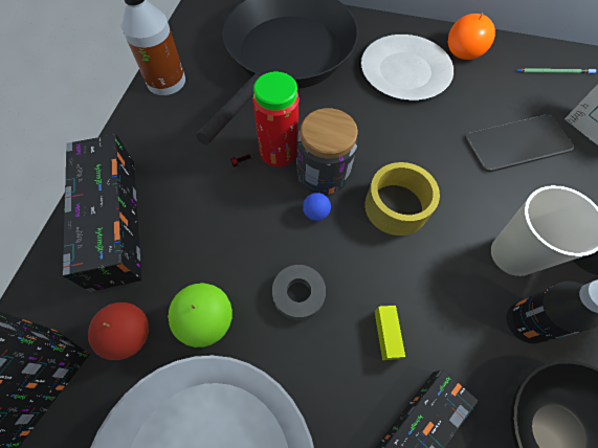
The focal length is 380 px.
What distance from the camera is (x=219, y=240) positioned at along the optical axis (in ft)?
1.779

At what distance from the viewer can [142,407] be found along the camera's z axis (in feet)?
1.410

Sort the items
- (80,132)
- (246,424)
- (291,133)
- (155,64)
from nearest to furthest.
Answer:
(246,424), (291,133), (155,64), (80,132)

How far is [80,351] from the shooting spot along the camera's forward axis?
0.449 m

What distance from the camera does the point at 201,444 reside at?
42.9 centimetres

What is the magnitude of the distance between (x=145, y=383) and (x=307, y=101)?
1.626ft

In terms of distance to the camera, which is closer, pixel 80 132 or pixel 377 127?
pixel 377 127

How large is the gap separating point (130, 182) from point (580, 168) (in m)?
0.692

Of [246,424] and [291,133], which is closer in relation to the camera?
[246,424]

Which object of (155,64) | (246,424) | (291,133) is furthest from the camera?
(155,64)

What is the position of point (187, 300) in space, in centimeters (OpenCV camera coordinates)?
(-12.8, 8.9, 43.4)

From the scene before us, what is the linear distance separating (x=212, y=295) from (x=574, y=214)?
0.448 metres

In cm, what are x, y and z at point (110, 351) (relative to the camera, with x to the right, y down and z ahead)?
(-21.4, 14.4, 42.5)

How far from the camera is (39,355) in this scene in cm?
38.4

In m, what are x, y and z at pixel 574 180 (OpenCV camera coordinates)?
(0.422, -0.067, 0.598)

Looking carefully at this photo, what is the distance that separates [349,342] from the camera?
0.485 meters

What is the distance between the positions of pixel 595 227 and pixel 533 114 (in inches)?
11.15

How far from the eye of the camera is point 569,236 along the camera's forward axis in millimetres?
485

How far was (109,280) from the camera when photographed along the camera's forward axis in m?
0.485

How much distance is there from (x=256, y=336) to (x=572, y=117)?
614 mm

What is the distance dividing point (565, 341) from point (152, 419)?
515 millimetres

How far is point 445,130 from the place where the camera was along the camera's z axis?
2.087 feet

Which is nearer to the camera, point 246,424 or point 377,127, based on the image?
point 246,424
